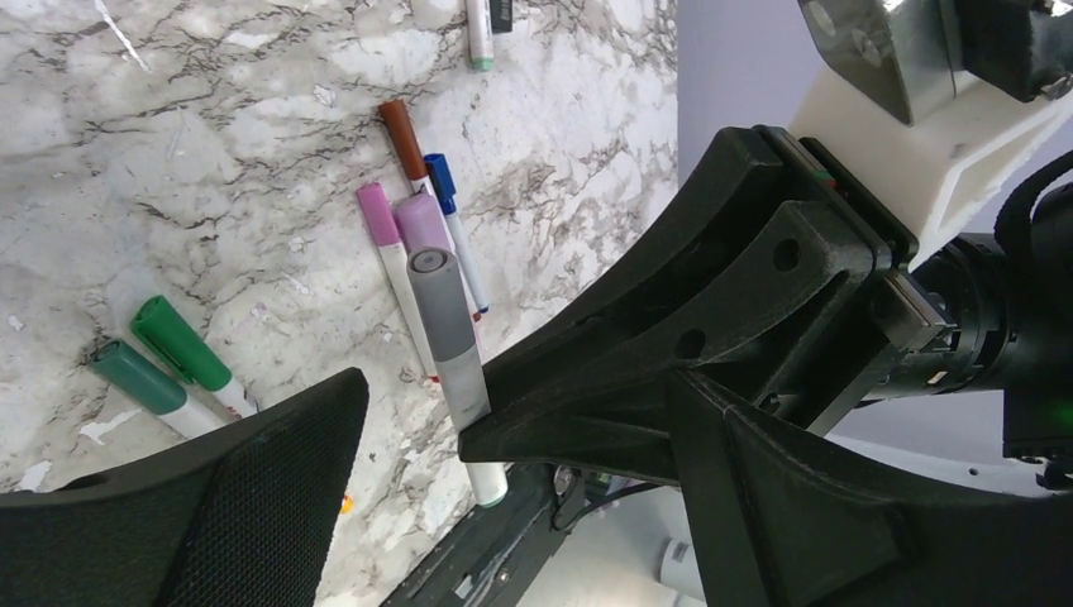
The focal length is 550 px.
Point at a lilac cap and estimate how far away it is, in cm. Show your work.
Position in the image: (373, 202)
Edge pixels: (367, 184), (390, 245)
Apparent span = sqrt((390 - 367)^2 + (245 - 184)^2) = 65 px
Physical span ≈ 3.1 cm
Distance from the camera = focal length * physical span / apparent span = 550 * 3.1 / 65 = 26.2 cm
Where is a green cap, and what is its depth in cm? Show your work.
Position in the image: (162, 329)
Edge pixels: (141, 308), (220, 387)
Apparent span = sqrt((220 - 141)^2 + (387 - 308)^2) = 112 px
Physical span ≈ 4.0 cm
Distance from the camera = focal length * physical span / apparent span = 550 * 4.0 / 112 = 19.6 cm
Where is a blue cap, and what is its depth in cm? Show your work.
Position in the image: (437, 167)
Edge pixels: (433, 155), (452, 212)
Apparent span = sqrt((452 - 433)^2 + (212 - 155)^2) = 60 px
Physical span ≈ 3.5 cm
Distance from the camera = focal length * physical span / apparent span = 550 * 3.5 / 60 = 32.1 cm
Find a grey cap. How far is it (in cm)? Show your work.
Position in the image: (434, 271)
Edge pixels: (419, 309), (465, 296)
Apparent span = sqrt((465 - 419)^2 + (309 - 296)^2) = 48 px
Physical span ≈ 1.2 cm
Distance from the camera = focal length * physical span / apparent span = 550 * 1.2 / 48 = 13.8 cm
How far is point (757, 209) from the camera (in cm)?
15.0
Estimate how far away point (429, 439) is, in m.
0.337
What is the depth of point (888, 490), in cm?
6.6
